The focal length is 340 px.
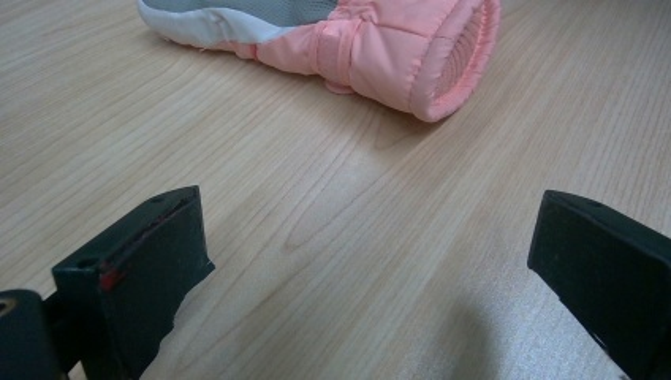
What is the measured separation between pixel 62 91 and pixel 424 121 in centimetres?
19.2

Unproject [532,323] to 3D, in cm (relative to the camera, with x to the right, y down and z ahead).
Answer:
(6.2, 4.2, 10.7)

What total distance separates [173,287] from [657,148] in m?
0.191

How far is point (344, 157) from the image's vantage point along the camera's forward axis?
14.9 centimetres

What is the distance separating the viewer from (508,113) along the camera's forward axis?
0.530 ft

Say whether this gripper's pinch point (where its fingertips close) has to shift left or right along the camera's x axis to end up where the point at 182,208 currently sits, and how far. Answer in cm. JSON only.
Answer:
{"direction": "left", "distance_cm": 4.6}

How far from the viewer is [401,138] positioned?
154mm

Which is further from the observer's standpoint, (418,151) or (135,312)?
(418,151)

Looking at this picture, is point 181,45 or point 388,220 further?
point 181,45

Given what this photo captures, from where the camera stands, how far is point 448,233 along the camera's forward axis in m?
0.126

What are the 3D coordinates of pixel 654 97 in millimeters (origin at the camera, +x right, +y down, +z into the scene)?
(153, -45, 164)

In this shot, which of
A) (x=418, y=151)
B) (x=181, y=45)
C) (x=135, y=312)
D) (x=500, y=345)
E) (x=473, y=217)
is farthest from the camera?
(x=181, y=45)

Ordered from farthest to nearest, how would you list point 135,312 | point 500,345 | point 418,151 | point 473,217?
point 418,151 → point 473,217 → point 500,345 → point 135,312

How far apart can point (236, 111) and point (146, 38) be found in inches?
3.82

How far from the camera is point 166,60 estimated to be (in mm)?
197

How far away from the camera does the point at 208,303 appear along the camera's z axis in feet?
0.377

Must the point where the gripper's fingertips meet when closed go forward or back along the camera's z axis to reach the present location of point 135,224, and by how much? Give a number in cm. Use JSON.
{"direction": "back", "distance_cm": 4.3}

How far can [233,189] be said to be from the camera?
5.58 inches

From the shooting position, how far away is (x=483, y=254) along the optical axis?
0.396 feet

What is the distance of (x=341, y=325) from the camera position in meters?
0.109

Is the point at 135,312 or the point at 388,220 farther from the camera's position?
the point at 388,220

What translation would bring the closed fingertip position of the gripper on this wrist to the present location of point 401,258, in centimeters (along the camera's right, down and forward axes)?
(1.4, 1.7, 0.8)

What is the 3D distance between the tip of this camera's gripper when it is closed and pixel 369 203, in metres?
0.022

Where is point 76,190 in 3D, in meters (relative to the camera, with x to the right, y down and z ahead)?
(-0.110, 0.000, 0.145)

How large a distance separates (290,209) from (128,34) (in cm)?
17.4

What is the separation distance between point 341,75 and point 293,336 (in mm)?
113

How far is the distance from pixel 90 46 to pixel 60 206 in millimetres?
122
